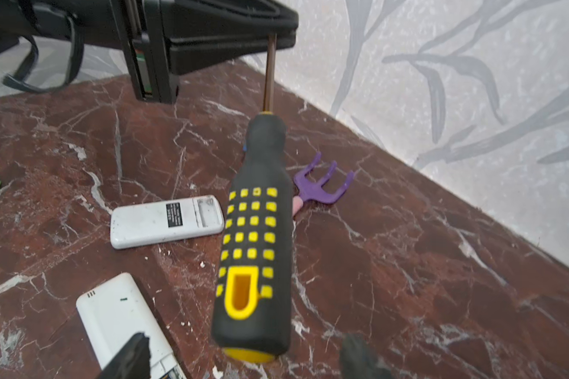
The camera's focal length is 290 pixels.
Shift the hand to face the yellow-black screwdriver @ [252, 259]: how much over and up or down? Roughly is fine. Right: 0 centimeters, then up: 3 centimeters
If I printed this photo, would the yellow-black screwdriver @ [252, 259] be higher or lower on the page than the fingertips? Higher
